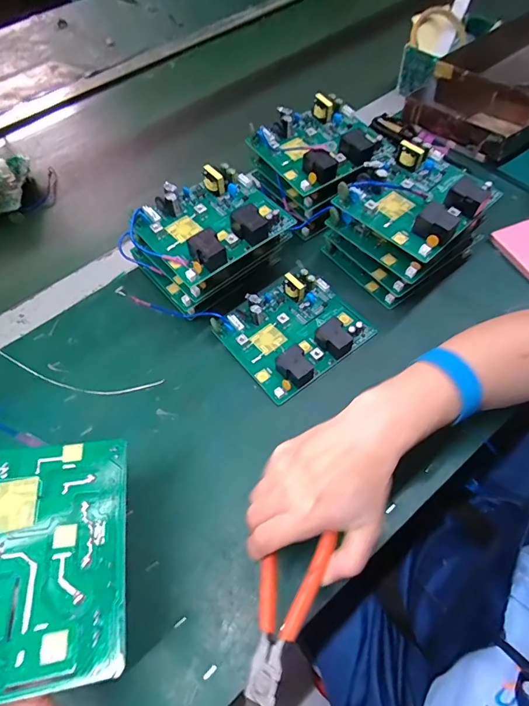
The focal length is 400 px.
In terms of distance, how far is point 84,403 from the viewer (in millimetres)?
396

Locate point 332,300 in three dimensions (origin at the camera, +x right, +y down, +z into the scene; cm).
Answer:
(7.4, -5.6, 43.7)

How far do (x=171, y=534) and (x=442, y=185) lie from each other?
416mm

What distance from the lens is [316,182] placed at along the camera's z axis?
421 millimetres

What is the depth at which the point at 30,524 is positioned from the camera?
236 millimetres

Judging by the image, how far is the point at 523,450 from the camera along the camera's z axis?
0.542 metres

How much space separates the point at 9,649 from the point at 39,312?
0.348m

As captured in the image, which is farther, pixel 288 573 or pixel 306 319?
pixel 306 319

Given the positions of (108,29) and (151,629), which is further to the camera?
(108,29)

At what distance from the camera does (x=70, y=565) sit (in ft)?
0.743

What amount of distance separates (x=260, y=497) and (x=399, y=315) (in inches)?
9.70

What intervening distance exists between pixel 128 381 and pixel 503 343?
333mm

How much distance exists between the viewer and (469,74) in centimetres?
52.3

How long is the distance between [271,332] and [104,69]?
664 millimetres

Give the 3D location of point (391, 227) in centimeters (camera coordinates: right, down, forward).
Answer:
(12.1, -12.0, 38.6)

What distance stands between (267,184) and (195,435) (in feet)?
1.017

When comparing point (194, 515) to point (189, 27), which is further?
point (189, 27)

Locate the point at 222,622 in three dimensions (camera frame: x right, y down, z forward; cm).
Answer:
(-3.1, 19.5, 29.2)

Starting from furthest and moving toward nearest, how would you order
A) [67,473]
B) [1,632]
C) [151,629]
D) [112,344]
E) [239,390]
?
[112,344] > [239,390] > [151,629] > [67,473] > [1,632]

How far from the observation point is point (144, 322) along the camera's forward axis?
0.442 metres

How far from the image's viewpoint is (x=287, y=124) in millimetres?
450

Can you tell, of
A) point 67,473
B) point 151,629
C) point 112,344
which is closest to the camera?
point 67,473

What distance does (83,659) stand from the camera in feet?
0.658
